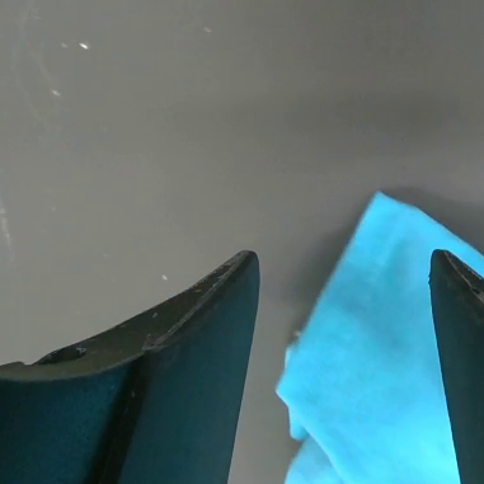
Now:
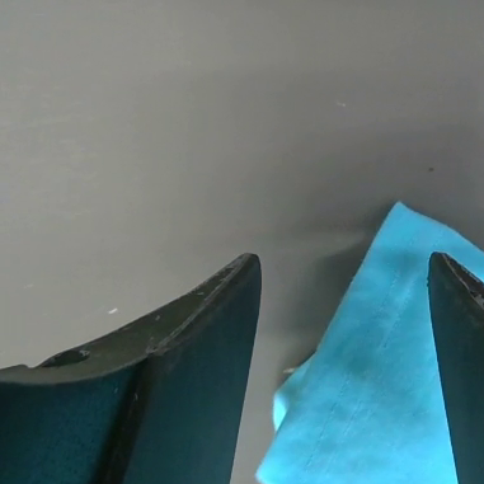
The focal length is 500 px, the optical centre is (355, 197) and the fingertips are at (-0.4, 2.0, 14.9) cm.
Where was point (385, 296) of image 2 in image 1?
[371, 260]
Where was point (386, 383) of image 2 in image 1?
[376, 321]
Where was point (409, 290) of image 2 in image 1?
[390, 255]
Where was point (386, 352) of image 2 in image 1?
[376, 299]
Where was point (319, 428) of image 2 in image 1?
[324, 354]
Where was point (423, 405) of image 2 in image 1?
[406, 339]
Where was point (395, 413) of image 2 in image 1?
[384, 344]
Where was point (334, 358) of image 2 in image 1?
[333, 300]
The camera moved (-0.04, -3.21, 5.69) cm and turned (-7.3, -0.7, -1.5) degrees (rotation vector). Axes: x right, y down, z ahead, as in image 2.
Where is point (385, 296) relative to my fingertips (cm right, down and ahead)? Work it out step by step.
In image 1: (371, 260)
Lens distortion: small
With the camera's turn undone = (371, 260) rotated by (7.3, 0.7, 1.5) degrees = (376, 196)
Parallax in y = 196 − 296 = -100 px
Pixels from centre = 196 − 197 = -1 px
Depth = (focal length × move down − pixels from centre × move ahead) / parallax = (500 × (-3.21) − (-1) × 5.69) / (-100) = (-1605 − (-5.69)) / (-100) = -1599.31 / (-100) = 16.0 cm
Right of the camera = (x − centre x) × depth / focal length = (385 − 355) × 16.0 / 500 = 1.0 cm
Down from the camera = (y − centre y) × depth / focal length = (296 − 197) × 16.0 / 500 = 3.2 cm
Offset = (right, down, depth) − fingertips = (1.0, 3.2, 16.0) − (-0.4, 2.0, 14.9) = (1.4, 1.2, 1.1) cm
Between the fingers? maybe
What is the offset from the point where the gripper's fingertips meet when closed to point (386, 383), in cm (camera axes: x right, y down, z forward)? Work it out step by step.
In image 1: (376, 321)
Lens distortion: small
With the camera's turn undone = (376, 321) rotated by (7.3, 0.7, 1.5) degrees = (379, 256)
Parallax in y = 256 − 383 = -127 px
Pixels from centre = 256 − 197 = 59 px
Depth = (focal length × move down − pixels from centre × move ahead) / parallax = (500 × (-3.21) − 59 × 5.69) / (-127) = (-1605 − 335.71) / (-127) = -1940.71 / (-127) = 15.3 cm
Right of the camera = (x − centre x) × depth / focal length = (386 − 355) × 15.3 / 500 = 0.9 cm
Down from the camera = (y − centre y) × depth / focal length = (383 − 197) × 15.3 / 500 = 5.7 cm
Offset = (right, down, depth) − fingertips = (0.9, 5.7, 15.3) − (-0.4, 2.0, 14.9) = (1.3, 3.7, 0.4) cm
Between the fingers? no
